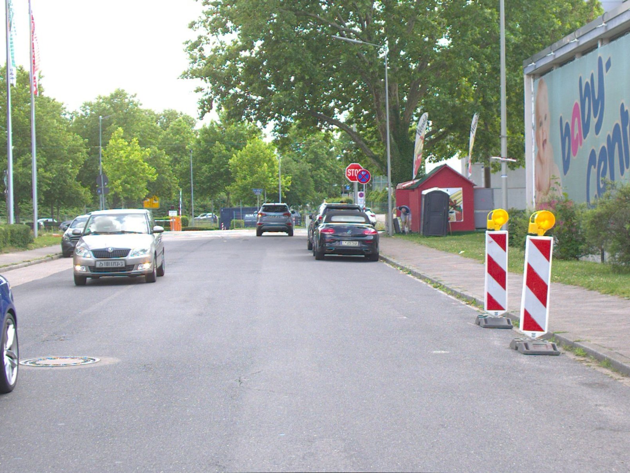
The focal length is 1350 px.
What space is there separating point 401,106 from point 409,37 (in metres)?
6.86

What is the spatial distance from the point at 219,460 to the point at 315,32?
52962mm

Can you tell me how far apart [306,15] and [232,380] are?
4852 cm

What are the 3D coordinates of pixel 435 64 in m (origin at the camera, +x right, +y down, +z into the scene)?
(6.08, -8.67, 68.26)

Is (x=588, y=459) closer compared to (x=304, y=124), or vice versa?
(x=588, y=459)

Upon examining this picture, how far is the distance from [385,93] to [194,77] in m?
10.3

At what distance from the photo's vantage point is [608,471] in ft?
26.0

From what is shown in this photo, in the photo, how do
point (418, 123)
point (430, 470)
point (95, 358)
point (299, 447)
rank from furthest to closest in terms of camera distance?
point (418, 123)
point (95, 358)
point (299, 447)
point (430, 470)

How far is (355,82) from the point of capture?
243 feet

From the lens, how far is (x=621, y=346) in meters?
14.2

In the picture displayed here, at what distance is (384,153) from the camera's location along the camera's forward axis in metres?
67.9

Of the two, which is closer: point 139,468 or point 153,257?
point 139,468

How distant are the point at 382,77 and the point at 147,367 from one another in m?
51.7

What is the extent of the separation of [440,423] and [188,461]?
211 centimetres

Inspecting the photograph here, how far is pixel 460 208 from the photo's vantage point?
197 ft

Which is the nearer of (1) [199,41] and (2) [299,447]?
(2) [299,447]

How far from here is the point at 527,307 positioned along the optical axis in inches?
579

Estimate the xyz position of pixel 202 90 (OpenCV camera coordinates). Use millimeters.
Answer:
(-5769, -7480, 69384)

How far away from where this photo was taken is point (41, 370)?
1256 centimetres

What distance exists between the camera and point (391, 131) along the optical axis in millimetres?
65677

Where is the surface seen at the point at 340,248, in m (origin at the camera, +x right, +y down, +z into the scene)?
(0.72, 0.33, 37.90)

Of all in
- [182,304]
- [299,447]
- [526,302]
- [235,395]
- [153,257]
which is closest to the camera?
[299,447]

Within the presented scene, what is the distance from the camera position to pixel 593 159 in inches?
1828
